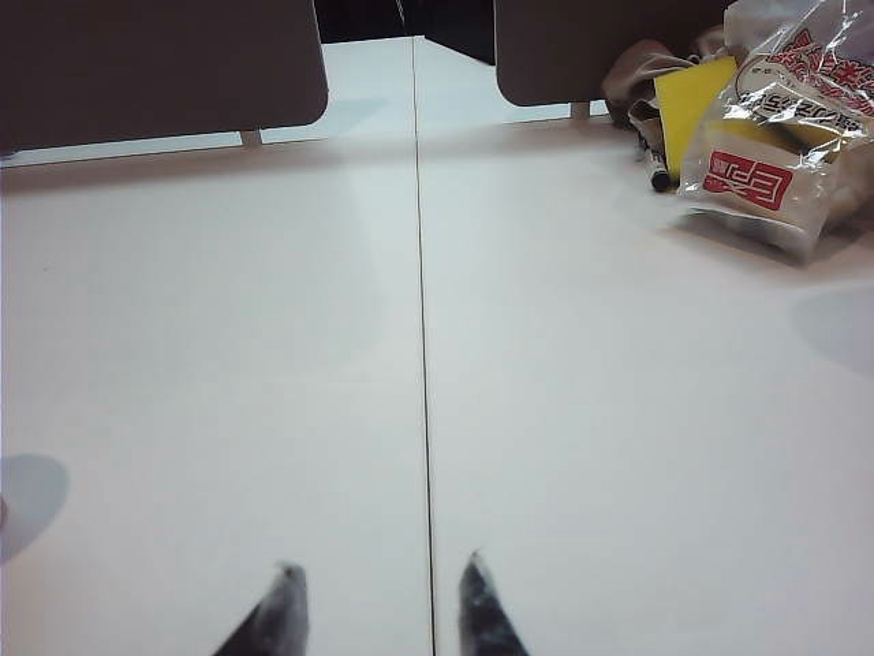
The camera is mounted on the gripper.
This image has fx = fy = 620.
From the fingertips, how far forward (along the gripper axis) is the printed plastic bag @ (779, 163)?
Approx. 35.9cm
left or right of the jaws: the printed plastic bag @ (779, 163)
Right
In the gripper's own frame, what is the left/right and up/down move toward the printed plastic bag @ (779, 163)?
Right by 22.7cm / down by 4.5cm
